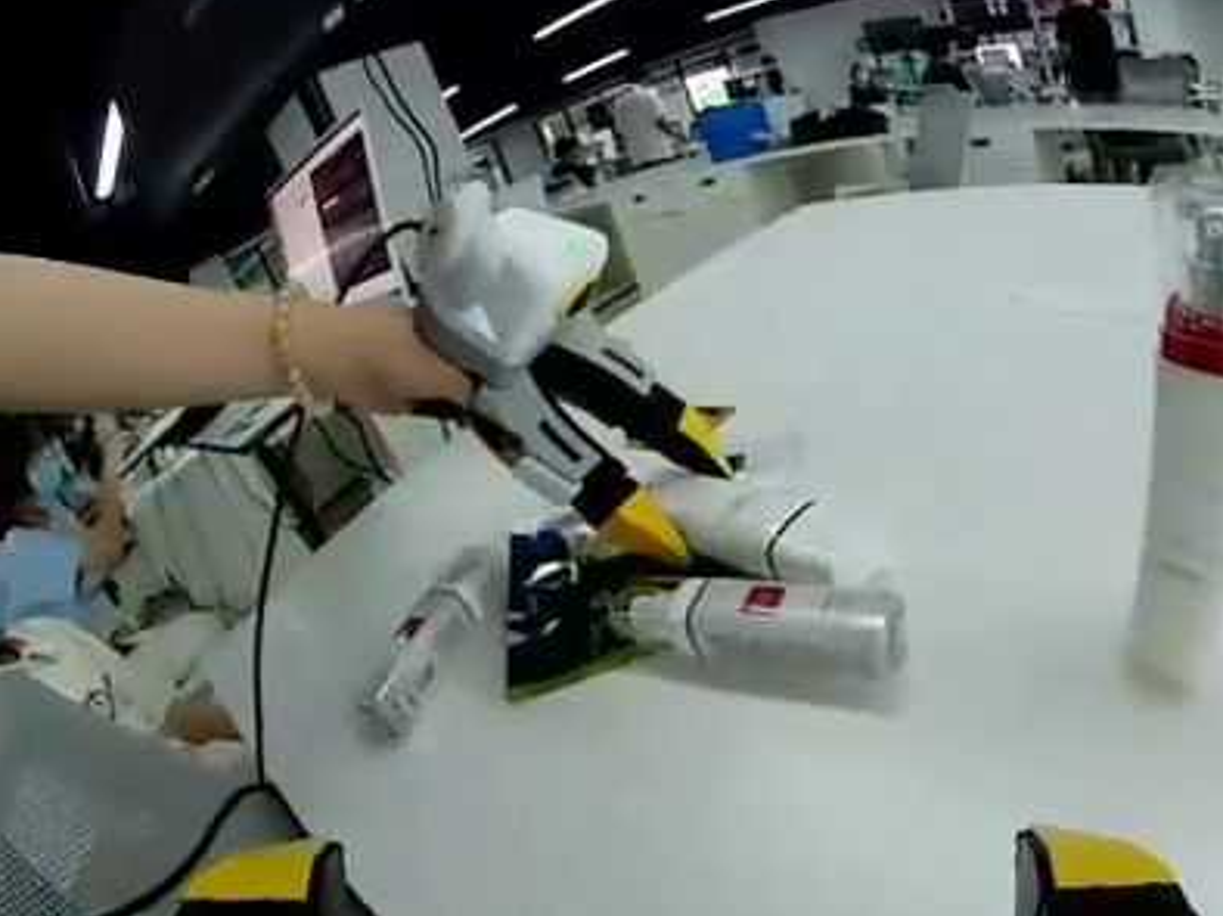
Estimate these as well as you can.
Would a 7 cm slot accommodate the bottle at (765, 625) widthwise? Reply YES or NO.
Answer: YES
